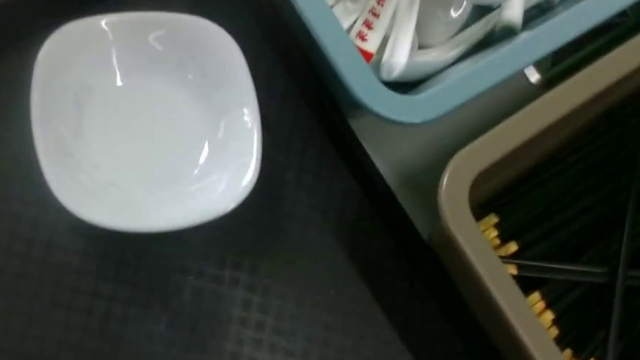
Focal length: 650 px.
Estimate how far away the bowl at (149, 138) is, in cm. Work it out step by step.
Actual size ≈ 12.7 cm
Edge pixels: (33, 133), (258, 109)
Size in pixels = √((258 − 33)² + (133 − 109)²) = 226 px
Distance from the camera = focal length × actual size ÷ size in pixels = 650 × 12.7 ÷ 226 = 36.5 cm
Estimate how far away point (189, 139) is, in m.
0.392
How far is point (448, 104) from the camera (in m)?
0.334
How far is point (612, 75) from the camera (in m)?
0.343
